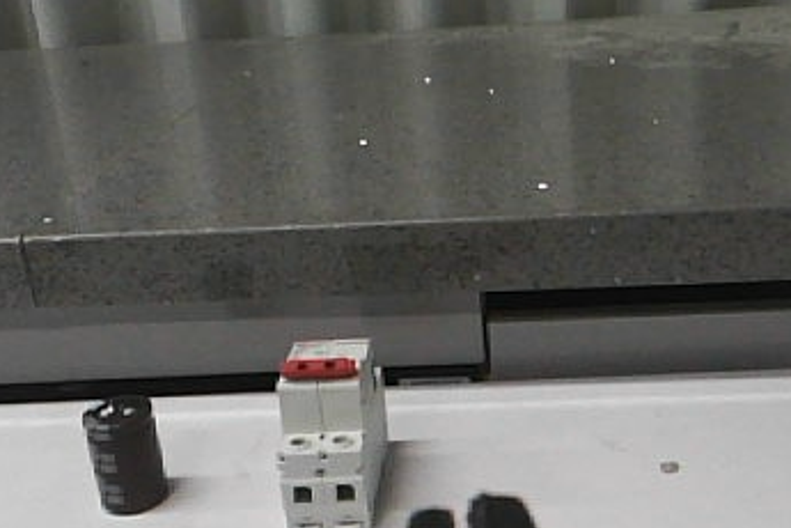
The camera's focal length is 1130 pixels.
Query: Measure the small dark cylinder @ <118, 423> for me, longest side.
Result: 2.1 inches
